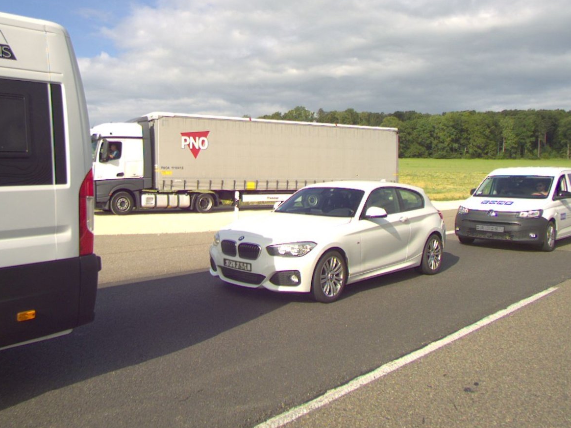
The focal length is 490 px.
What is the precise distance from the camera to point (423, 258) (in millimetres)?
7763

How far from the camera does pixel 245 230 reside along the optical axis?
20.2ft

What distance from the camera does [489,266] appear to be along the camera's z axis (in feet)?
28.9

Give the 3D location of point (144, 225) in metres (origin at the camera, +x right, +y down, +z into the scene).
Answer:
(-4.38, 0.37, 14.70)

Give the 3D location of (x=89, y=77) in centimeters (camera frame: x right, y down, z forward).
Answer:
(-138, -93, 323)

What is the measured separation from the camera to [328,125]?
24219mm

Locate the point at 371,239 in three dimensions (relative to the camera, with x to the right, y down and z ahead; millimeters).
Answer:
(1082, 307, 6602)

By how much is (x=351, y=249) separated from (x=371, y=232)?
0.53m

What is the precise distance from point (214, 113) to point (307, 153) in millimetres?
5148

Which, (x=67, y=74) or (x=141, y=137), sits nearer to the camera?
(x=67, y=74)

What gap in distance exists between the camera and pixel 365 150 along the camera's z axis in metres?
25.6

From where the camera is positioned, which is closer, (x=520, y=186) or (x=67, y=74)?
(x=67, y=74)

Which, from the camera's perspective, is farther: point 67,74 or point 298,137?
point 298,137

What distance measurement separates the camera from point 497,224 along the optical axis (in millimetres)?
11025

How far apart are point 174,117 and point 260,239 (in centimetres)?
1493

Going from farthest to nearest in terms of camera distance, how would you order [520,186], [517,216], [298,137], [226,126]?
[298,137] > [226,126] > [520,186] > [517,216]

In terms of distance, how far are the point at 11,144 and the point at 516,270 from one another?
7.88m

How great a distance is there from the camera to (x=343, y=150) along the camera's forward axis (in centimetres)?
2481

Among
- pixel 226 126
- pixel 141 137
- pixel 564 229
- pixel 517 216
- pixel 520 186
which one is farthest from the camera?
pixel 226 126

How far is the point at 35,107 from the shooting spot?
292cm

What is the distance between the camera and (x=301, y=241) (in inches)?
226

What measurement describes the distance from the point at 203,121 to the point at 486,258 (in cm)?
1364

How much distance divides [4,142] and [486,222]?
1027cm
